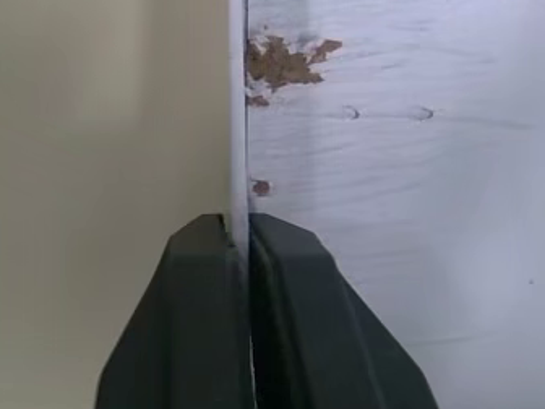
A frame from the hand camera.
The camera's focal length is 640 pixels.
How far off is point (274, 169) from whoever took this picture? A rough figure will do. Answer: 11 centimeters.
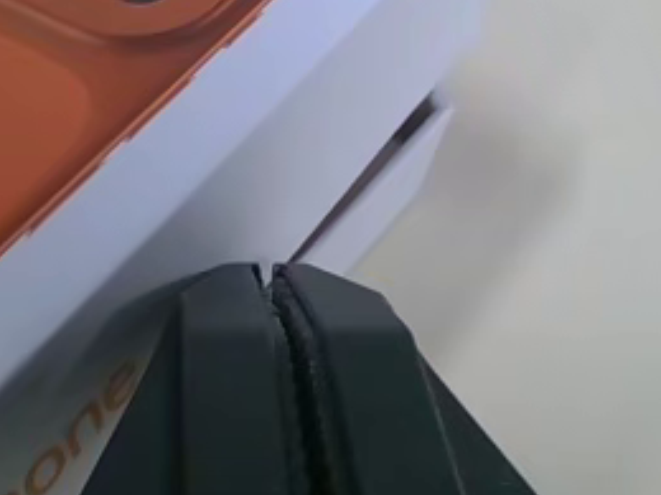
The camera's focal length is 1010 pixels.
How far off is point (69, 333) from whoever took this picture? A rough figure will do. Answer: 8 centimeters.
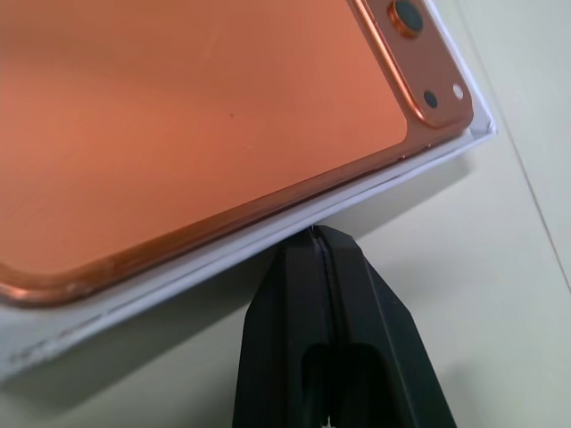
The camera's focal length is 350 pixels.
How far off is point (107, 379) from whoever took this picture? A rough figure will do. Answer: 7 centimeters.
